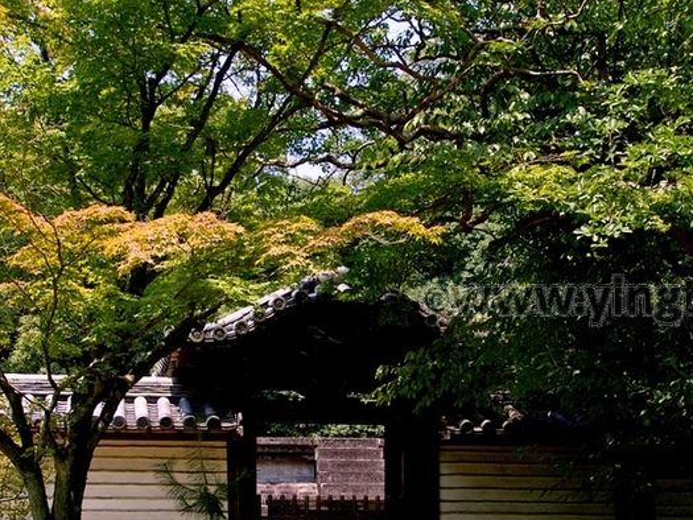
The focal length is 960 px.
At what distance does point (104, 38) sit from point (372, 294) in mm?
3345

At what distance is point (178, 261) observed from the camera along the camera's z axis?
7008 mm

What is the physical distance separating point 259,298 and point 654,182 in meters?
4.26

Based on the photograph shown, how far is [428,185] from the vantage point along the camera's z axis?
8.46m

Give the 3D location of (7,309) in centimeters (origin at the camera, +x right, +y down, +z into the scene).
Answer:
(-268, 39, 748)

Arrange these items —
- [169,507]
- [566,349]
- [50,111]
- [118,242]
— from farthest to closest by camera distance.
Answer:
[169,507]
[566,349]
[50,111]
[118,242]

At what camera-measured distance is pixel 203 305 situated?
763 cm

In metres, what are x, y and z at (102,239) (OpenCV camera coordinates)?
(-1.77, -0.15, 6.91)

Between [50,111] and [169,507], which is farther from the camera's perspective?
[169,507]

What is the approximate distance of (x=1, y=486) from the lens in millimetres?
9360

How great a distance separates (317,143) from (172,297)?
427 centimetres

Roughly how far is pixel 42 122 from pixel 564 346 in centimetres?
567

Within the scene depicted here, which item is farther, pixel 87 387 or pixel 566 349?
pixel 566 349

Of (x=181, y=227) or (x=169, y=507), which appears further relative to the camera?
(x=169, y=507)

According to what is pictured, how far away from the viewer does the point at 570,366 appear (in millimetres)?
9959

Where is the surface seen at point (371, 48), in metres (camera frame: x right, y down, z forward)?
(0.27, -2.37, 10.87)

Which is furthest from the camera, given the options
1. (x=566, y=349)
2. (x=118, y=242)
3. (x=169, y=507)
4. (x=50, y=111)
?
(x=169, y=507)

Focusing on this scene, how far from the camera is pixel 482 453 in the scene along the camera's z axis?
13231 millimetres

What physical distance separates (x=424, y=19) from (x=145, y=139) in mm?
3633

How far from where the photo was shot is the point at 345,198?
8.80 meters

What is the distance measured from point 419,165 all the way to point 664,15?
291 centimetres

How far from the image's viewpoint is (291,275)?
24.4 feet

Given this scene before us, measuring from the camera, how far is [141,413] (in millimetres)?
11910
